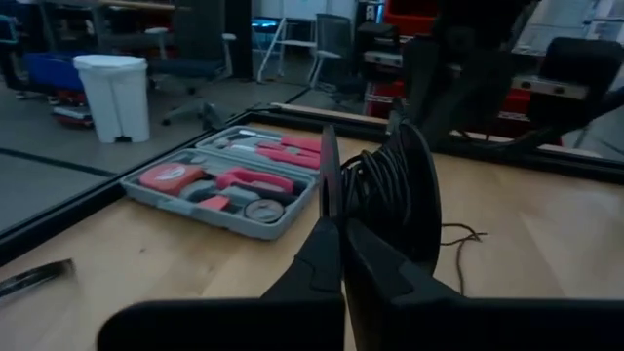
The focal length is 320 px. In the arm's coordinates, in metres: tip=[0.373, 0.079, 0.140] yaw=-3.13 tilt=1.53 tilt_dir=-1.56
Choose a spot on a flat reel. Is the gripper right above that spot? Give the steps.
Flat reel: at (396, 190)
Spot straight below the gripper: (343, 233)
Gap right in the image ≈ 0.021 m
Gap up in the image ≈ 0.021 m
Image right, in the arm's axes = (cos(yaw), sin(yaw)) = (cos(-3.13), sin(-3.13)) = (-1.000, -0.012)
Image up, in the arm's axes = (-sin(yaw), cos(yaw)) = (0.012, -1.000)
Move = gap right × image right + gap up × image up = 0.021 × (-1.000, -0.012) + 0.021 × (0.012, -1.000) = (-0.021, -0.021) m
Target = tip + move = (0.373, 0.079) + (-0.021, -0.021) = (0.352, 0.058) m
Length of the move = √((-0.021)² + (-0.021)²) = 0.030 m
Lined up (within 0.02 m)? 0.030 ≥ 0.02, so no
